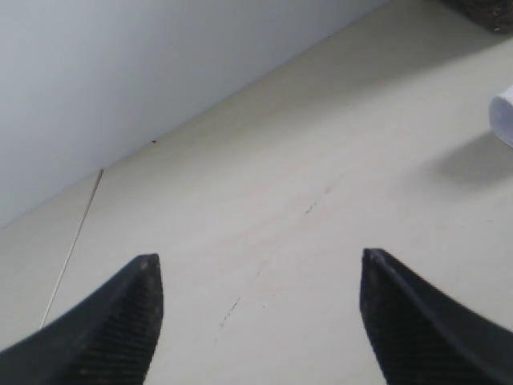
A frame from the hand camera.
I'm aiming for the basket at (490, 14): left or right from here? The basket at (490, 14) is positioned to the gripper's right.
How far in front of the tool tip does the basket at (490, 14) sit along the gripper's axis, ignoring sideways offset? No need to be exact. Ignoring sideways offset, the basket at (490, 14) is ahead of the fingertips along the gripper's pointing direction by 35 centimeters.
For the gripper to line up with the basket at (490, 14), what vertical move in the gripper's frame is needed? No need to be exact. Seen from the wrist camera, the basket at (490, 14) sits off the gripper axis vertically, at 8 centimeters up.
